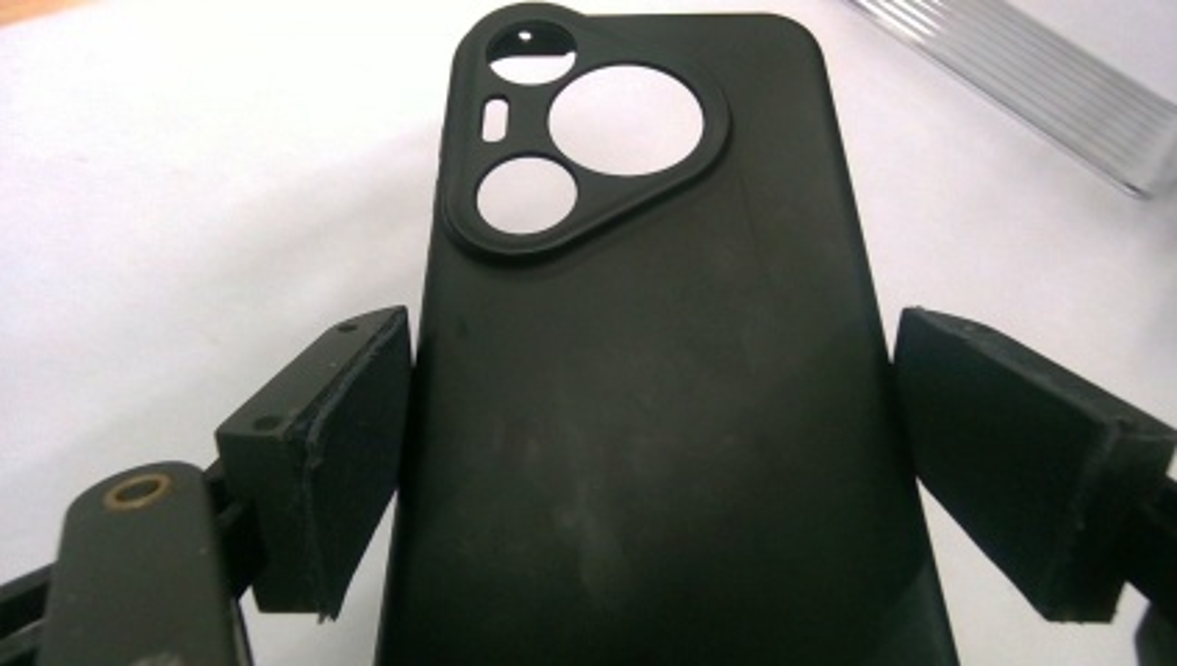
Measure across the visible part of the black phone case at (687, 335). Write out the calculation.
Real span: about 7.1 cm
Edges: (419, 334), (880, 337)
Span in the image = sqrt((880 - 419)^2 + (337 - 334)^2) = 461 px
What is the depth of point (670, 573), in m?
0.079
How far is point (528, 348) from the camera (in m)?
0.091
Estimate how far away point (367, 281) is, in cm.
18.8
